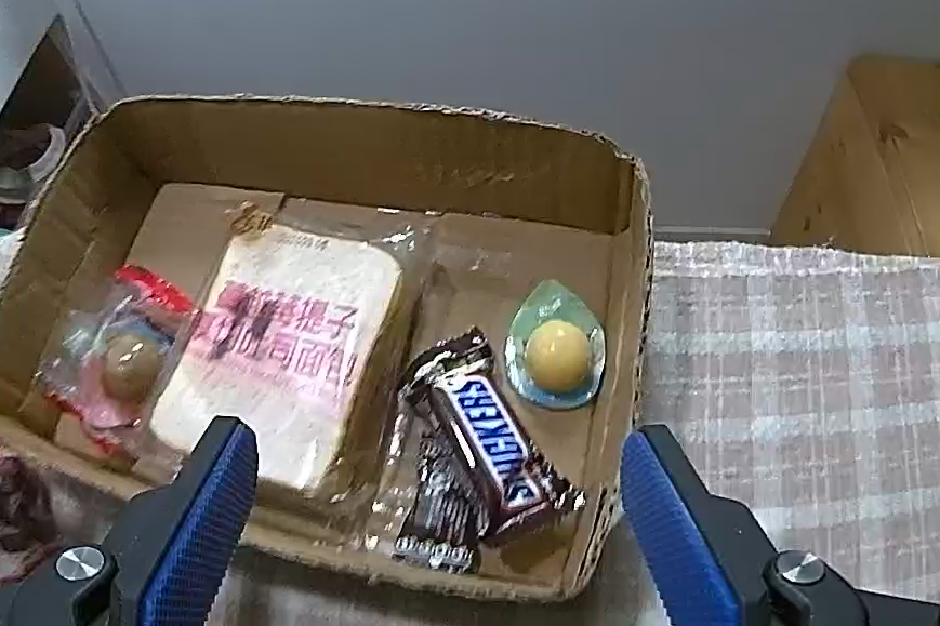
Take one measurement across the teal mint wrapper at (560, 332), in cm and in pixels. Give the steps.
Actual size: about 4.9 cm
Opposite edges: (543, 406), (570, 290)
Size in the image = sqrt((570 - 543)^2 + (406 - 290)^2) = 119 px
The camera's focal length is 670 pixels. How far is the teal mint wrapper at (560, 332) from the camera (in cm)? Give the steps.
Distance = focal length * actual size / size in the image = 670 * 4.9 / 119 = 27.6 cm
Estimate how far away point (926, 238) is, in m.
0.525
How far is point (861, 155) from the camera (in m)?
0.646
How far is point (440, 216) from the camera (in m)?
0.307
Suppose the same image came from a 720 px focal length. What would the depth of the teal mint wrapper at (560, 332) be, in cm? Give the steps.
Distance = focal length * actual size / size in the image = 720 * 4.9 / 119 = 29.6 cm
